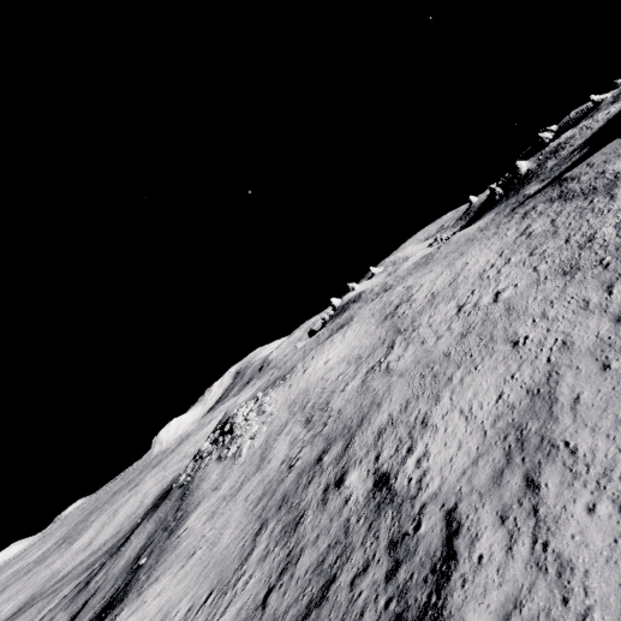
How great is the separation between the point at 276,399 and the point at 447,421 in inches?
948

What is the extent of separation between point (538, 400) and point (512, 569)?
7.09m

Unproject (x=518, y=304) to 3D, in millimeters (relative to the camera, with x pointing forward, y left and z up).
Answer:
(23743, -12330, 429)

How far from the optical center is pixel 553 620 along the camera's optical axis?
8.97m

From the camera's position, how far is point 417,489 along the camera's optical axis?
16.2 meters

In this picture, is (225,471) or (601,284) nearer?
(601,284)

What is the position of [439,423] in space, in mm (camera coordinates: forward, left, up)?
(19072, -6046, -5304)

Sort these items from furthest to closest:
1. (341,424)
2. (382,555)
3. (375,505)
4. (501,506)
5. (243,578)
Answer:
1. (341,424)
2. (243,578)
3. (375,505)
4. (382,555)
5. (501,506)

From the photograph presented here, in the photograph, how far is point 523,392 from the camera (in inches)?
663

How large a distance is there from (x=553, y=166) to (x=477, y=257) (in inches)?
1434

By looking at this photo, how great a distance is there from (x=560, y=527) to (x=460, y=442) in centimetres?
614

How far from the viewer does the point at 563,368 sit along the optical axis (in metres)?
16.4

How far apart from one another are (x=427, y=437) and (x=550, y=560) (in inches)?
338

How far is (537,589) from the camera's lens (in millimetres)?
9768

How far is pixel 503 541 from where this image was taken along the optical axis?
1149cm

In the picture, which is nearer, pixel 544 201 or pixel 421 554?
pixel 421 554

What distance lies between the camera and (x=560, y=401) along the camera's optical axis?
14.8 meters

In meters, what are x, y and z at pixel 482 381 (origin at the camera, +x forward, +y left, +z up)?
(19.58, -8.32, -3.40)

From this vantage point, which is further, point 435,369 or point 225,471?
point 225,471

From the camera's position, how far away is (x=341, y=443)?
79.5 feet

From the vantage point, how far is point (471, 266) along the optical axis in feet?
120

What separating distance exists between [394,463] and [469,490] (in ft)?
16.2

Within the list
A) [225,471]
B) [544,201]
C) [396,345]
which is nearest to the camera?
[396,345]
